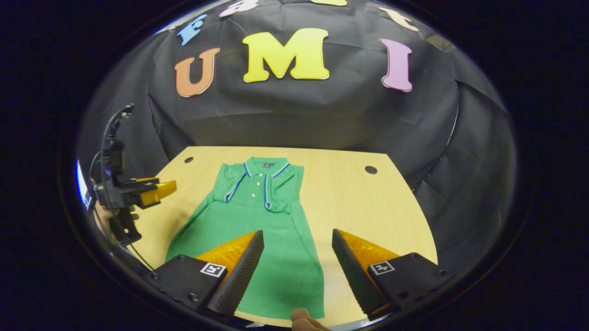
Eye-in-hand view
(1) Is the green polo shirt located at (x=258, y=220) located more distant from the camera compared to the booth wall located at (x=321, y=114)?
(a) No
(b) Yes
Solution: a
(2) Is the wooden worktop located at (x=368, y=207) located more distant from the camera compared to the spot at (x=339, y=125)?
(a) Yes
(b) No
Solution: b
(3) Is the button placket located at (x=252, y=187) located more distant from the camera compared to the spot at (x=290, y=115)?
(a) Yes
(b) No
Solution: b
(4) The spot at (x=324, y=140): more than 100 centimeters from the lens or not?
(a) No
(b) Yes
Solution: a
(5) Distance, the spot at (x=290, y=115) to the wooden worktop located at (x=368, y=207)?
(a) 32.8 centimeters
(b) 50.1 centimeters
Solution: b
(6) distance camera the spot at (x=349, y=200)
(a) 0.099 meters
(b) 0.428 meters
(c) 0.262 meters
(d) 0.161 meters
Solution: b
